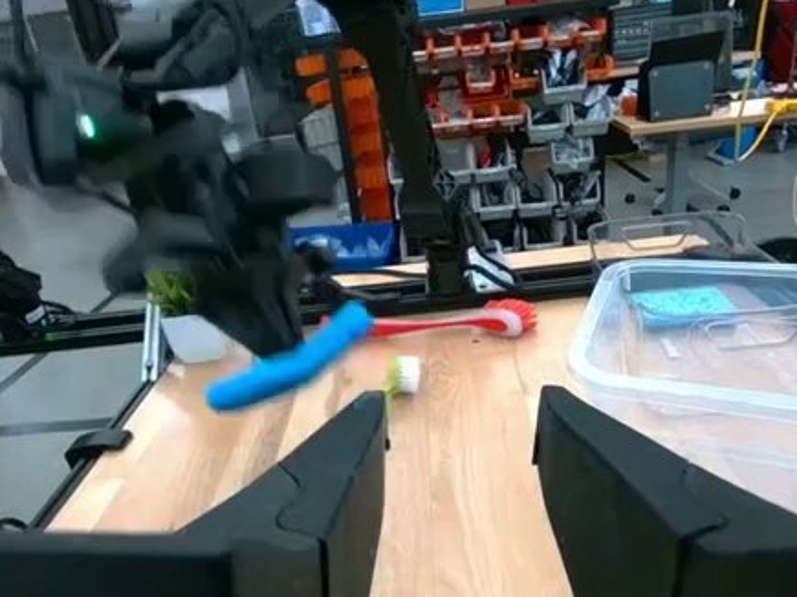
What is the Euclidean distance from the gripper fingertips to the blue brush at pixel 288,370?
25.5 cm.
